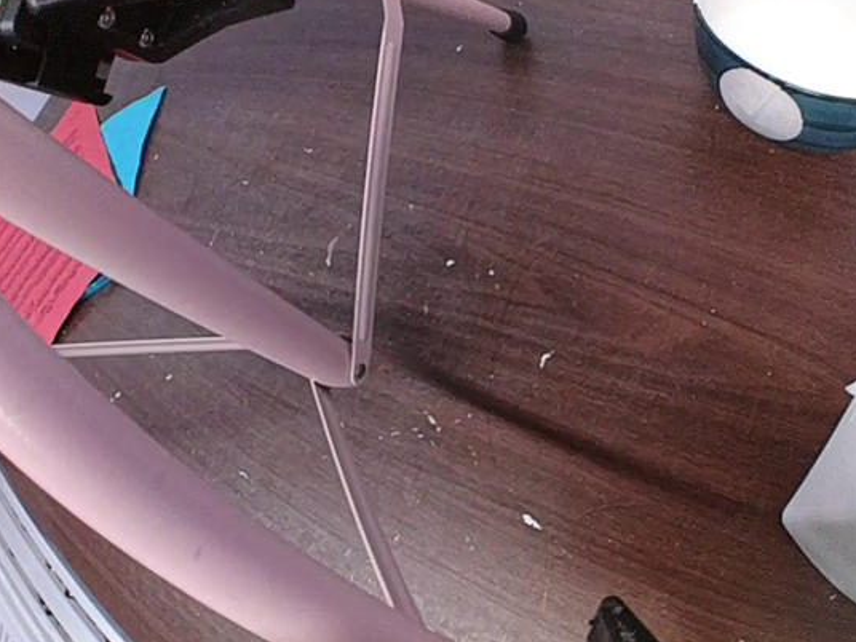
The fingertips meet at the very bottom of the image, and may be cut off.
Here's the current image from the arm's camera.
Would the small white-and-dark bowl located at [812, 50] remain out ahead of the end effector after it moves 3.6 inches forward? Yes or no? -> yes
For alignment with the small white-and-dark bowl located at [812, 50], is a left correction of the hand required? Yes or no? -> no
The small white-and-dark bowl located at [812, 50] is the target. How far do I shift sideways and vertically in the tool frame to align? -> right: 6.4 inches, then up: 5.2 inches
